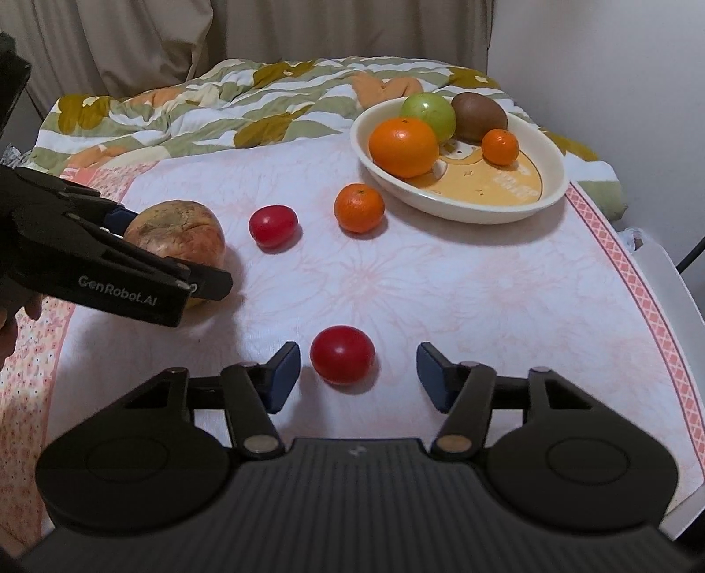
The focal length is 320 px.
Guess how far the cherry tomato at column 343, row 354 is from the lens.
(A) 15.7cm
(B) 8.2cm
(A) 15.7cm
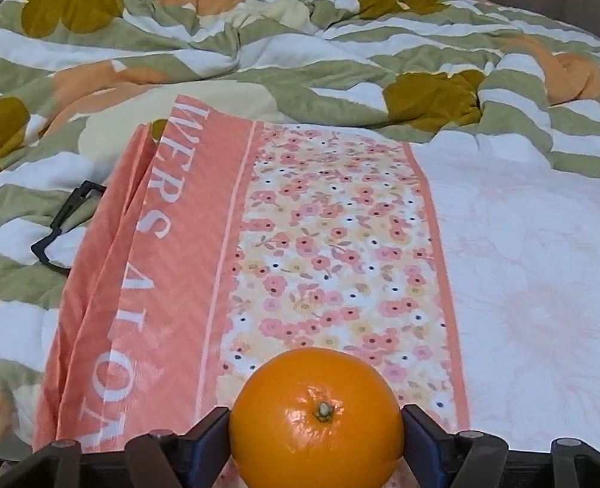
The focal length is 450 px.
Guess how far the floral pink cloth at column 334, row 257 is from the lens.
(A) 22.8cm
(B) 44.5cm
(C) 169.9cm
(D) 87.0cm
(A) 22.8cm
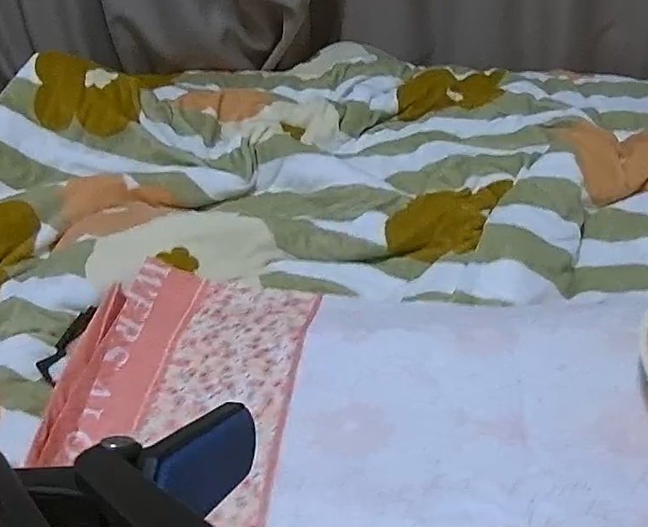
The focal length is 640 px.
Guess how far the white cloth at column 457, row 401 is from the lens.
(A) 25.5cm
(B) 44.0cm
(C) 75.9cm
(B) 44.0cm
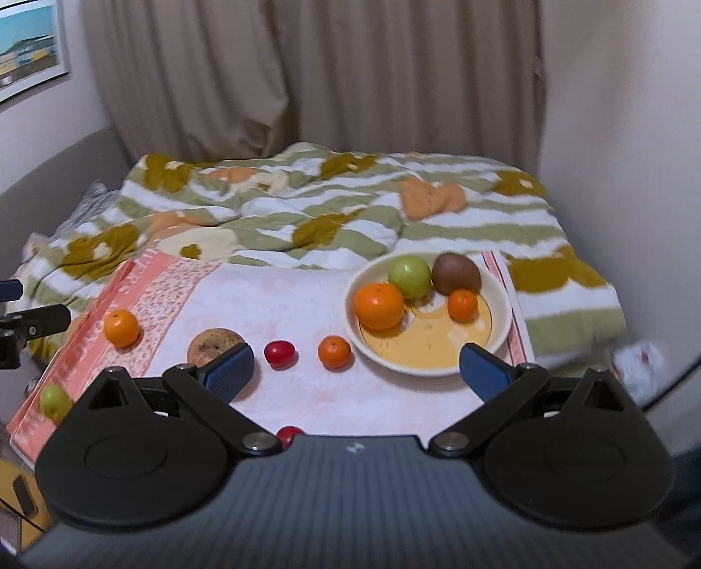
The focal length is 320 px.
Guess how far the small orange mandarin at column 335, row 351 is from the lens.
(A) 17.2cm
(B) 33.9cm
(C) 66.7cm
(B) 33.9cm
